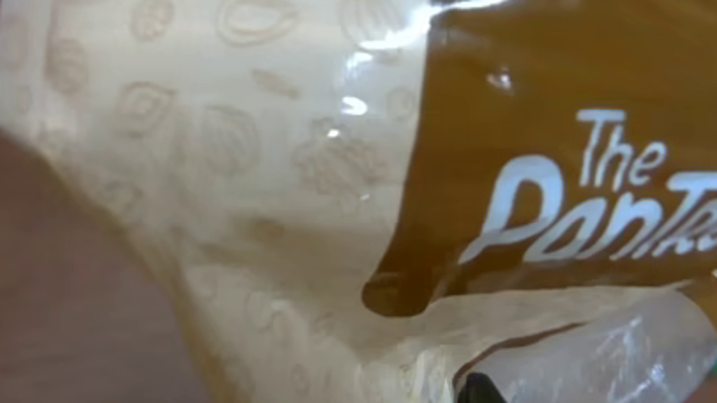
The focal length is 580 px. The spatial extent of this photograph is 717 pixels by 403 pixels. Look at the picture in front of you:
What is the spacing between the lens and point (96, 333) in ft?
1.477

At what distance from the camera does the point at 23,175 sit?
48.5cm

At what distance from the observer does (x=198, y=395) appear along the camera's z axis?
45.1 centimetres

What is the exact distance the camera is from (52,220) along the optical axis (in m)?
0.476

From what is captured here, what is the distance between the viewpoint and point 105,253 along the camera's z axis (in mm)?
476

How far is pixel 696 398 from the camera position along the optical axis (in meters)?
0.560

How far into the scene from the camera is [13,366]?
42.7 cm
